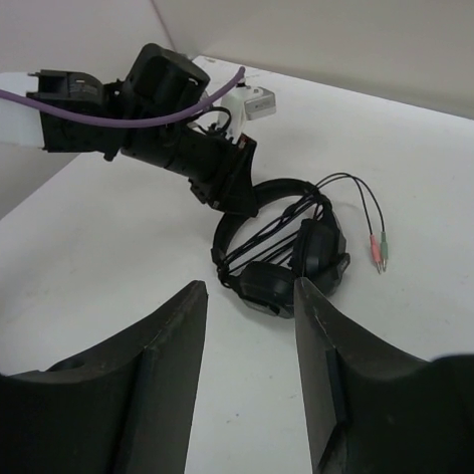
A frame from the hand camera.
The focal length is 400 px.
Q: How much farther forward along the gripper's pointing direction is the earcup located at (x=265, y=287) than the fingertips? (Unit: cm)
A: 15.3
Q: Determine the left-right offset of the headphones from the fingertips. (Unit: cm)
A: right: 6.8
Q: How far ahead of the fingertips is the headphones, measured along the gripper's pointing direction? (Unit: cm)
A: 17.8
